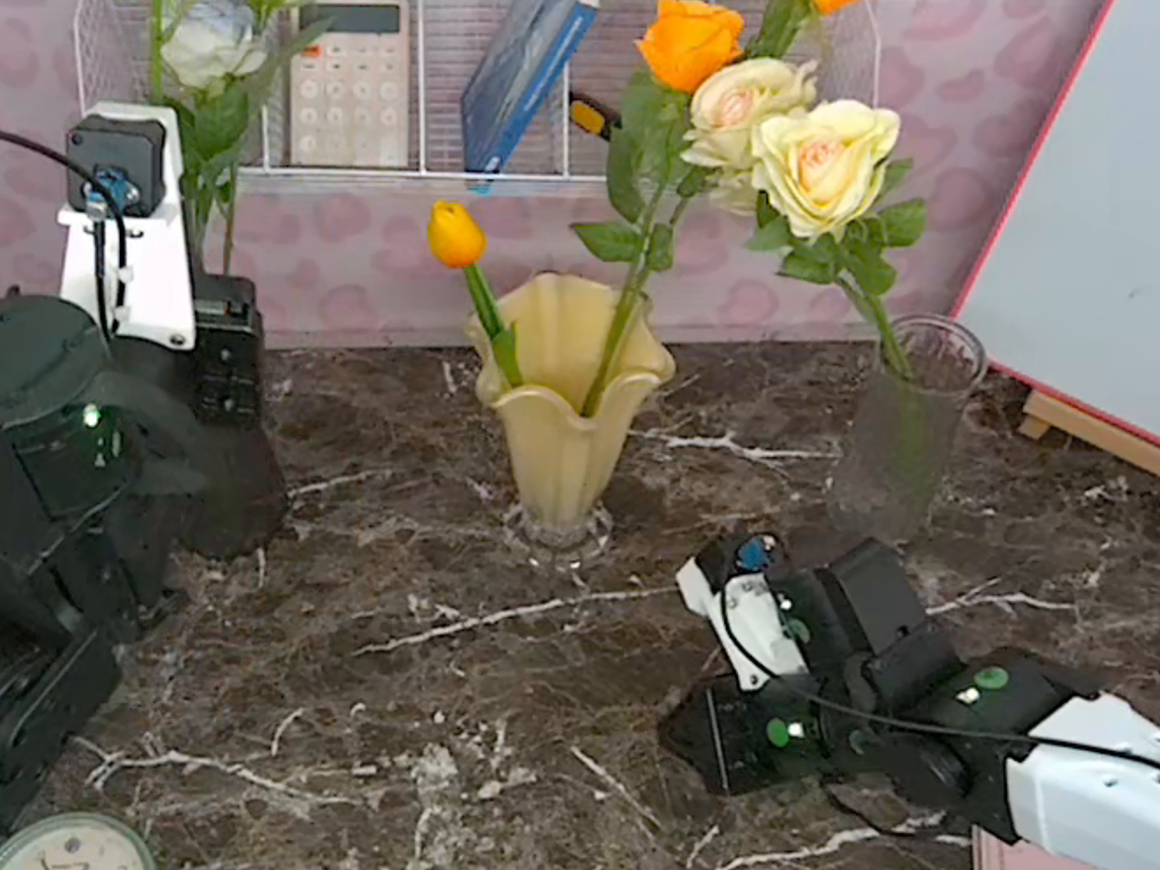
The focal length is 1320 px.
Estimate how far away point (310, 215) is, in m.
1.176
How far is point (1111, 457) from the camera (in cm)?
110.9
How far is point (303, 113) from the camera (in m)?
0.973
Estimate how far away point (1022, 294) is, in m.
1.066
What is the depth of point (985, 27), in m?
1.031
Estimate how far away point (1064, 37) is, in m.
1.039
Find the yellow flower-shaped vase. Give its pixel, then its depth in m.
(559, 447), 0.940 m
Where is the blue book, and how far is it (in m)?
(522, 69), 0.913 m
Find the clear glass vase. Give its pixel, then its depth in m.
(927, 362), 1.002 m
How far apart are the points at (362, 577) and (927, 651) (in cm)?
51.6
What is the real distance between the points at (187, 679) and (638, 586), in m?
0.363
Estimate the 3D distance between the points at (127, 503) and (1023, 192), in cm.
84.5
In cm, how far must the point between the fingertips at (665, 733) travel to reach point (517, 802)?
15.1
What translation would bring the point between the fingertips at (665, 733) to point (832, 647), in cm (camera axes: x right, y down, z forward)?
6.2, -8.1, -17.1
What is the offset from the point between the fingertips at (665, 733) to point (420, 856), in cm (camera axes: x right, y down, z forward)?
-16.0, 10.1, 6.9
